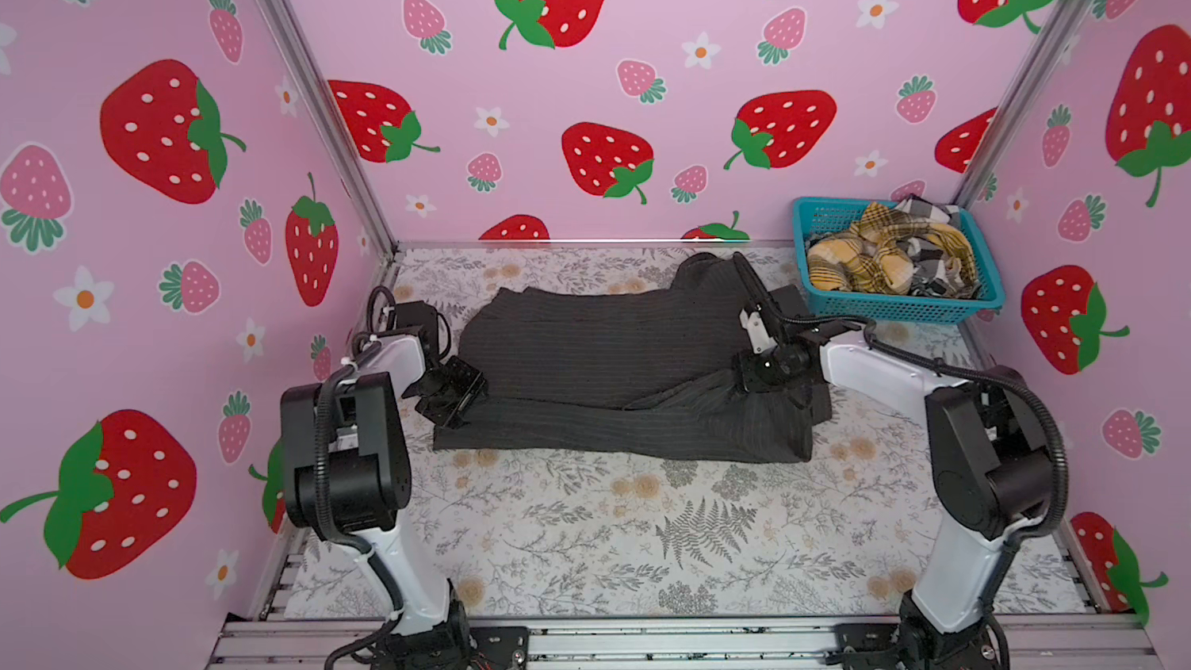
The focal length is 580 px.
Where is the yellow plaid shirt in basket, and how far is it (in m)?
(865, 258), 1.073 m
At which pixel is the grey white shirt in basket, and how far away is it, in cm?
(932, 273), 100.7 cm
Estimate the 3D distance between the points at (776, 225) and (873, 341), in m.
0.627
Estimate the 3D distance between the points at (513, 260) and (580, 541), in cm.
59.2
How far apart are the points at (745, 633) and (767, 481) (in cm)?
21.6
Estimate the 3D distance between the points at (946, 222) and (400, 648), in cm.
112.3
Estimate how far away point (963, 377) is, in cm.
55.3
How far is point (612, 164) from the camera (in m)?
1.114
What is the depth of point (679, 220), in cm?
121.9
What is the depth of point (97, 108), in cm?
59.7
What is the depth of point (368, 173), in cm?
112.4
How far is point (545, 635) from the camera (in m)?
0.783
